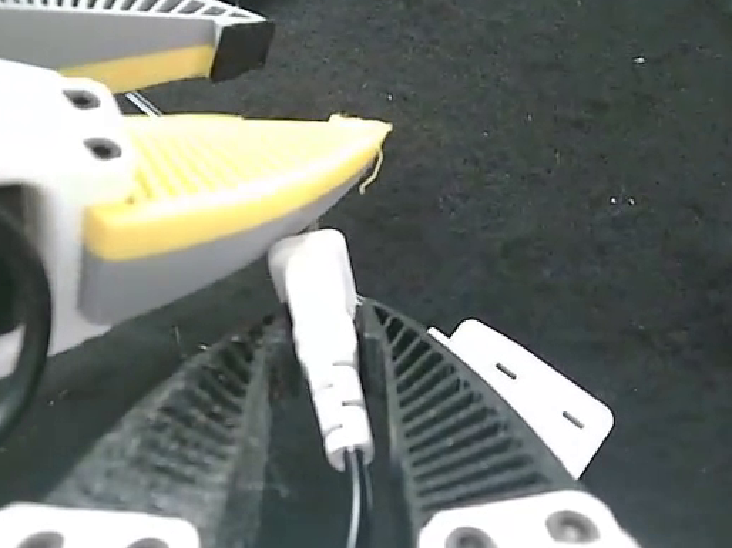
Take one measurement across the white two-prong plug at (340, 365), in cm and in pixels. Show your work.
Actual size: about 4.0 cm
Opposite edges: (301, 235), (369, 462)
Size in the image = sqrt((369 - 301)^2 + (462 - 235)^2) = 237 px
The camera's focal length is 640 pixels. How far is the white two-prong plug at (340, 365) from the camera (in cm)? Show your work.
Depth = focal length * actual size / size in the image = 640 * 4.0 / 237 = 10.8 cm
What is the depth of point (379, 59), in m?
0.248
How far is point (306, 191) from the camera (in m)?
0.112
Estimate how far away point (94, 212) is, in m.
0.088
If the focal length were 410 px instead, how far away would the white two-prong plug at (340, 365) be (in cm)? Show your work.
Depth = focal length * actual size / size in the image = 410 * 4.0 / 237 = 6.9 cm
